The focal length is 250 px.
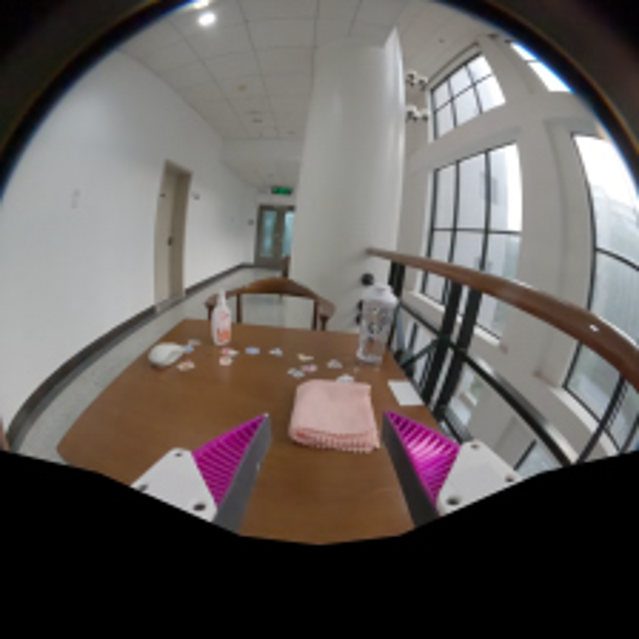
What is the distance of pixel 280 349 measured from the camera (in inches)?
26.85

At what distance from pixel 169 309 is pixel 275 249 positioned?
472.7cm

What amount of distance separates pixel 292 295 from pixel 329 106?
5.263ft

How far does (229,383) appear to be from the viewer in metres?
0.494

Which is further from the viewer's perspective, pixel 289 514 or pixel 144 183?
pixel 144 183

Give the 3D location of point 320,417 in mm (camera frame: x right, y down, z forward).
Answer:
(1, 164, 391)

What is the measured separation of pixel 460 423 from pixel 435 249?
5.905m

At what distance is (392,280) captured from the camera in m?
1.212

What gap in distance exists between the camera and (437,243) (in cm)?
542.1

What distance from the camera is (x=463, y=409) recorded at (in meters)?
2.741

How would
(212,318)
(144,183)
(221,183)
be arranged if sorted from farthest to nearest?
(221,183) > (144,183) > (212,318)

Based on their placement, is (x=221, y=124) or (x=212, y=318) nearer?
(x=212, y=318)

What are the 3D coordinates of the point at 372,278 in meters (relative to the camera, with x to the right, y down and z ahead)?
(0.367, -0.286, 1.714)

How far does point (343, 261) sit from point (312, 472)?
1553 mm

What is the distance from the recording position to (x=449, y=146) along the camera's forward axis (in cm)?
369.8

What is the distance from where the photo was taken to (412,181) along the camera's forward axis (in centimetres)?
547.9

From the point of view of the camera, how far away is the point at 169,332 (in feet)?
2.254

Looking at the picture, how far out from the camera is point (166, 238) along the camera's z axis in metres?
3.242

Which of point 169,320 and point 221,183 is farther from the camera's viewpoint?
point 221,183

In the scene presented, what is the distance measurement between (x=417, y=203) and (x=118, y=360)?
662.7 centimetres

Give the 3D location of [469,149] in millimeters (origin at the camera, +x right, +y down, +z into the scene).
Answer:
(2797, -3168, 3172)

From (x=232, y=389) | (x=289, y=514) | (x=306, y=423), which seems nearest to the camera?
(x=289, y=514)

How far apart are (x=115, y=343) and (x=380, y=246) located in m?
2.659
